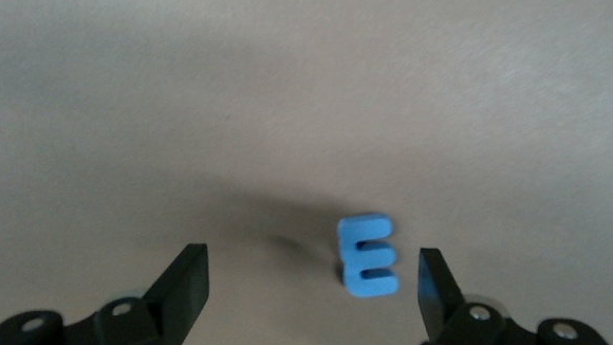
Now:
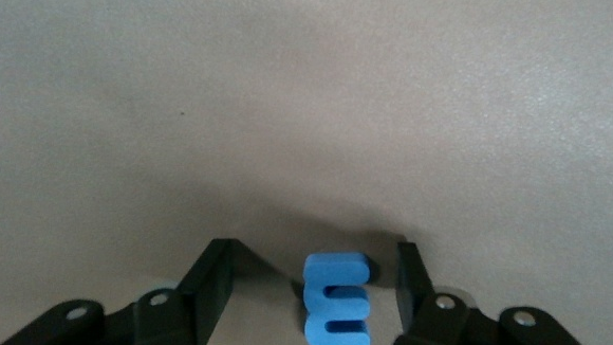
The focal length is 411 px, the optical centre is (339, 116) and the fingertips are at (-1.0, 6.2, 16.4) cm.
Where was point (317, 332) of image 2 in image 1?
[353, 280]
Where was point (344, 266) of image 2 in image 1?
[370, 224]
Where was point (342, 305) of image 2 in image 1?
[372, 256]
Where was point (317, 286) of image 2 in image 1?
[350, 242]
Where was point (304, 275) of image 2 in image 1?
[338, 235]
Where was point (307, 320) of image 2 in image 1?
[344, 270]
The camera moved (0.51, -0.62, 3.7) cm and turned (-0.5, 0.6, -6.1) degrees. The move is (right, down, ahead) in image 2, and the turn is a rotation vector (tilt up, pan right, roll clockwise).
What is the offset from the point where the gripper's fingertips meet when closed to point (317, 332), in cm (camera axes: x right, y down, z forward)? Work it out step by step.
Same point in image 1: (353, 280)
Lens distortion: small
Without the rotation = (353, 280) rotated by (0.5, -0.6, 6.1) degrees = (331, 276)
Parallax in y = 276 − 332 = -56 px
Pixels from centre = 276 − 116 = 160 px
Depth = (focal length × move down − pixels from centre × move ahead) ÷ parallax = (411 × (-0.62) − 160 × 3.7) ÷ (-56) = (-254.82 − 592) ÷ (-56) = -846.82 ÷ (-56) = 15.1 cm
Right of the camera = (x − centre x) × depth ÷ focal length = (317 − 339) × 15.1 ÷ 411 = -0.8 cm
Down from the camera = (y − centre y) × depth ÷ focal length = (332 − 116) × 15.1 ÷ 411 = 7.9 cm
Offset = (right, down, depth) − fingertips = (-0.8, 7.9, 15.1) − (-1.0, 6.2, 16.4) = (0.2, 1.7, -1.3) cm
Would closing now pinch that exact spot? maybe
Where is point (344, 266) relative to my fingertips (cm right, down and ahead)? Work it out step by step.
Same point in image 1: (370, 224)
Lens distortion: small
Without the rotation = (370, 224) rotated by (0.5, -0.6, 6.1) degrees = (354, 223)
Parallax in y = 223 − 266 = -43 px
Pixels from centre = 223 − 116 = 107 px
Depth = (focal length × move down − pixels from centre × move ahead) ÷ parallax = (411 × (-0.62) − 107 × 3.7) ÷ (-43) = (-254.82 − 395.9) ÷ (-43) = -650.72 ÷ (-43) = 15.1 cm
Right of the camera = (x − centre x) × depth ÷ focal length = (344 − 339) × 15.1 ÷ 411 = 0.2 cm
Down from the camera = (y − centre y) × depth ÷ focal length = (266 − 116) × 15.1 ÷ 411 = 5.5 cm
Offset = (right, down, depth) − fingertips = (0.2, 5.5, 15.1) − (-1.0, 6.2, 16.4) = (1.2, -0.7, -1.3) cm
Would closing now pinch that exact spot? yes
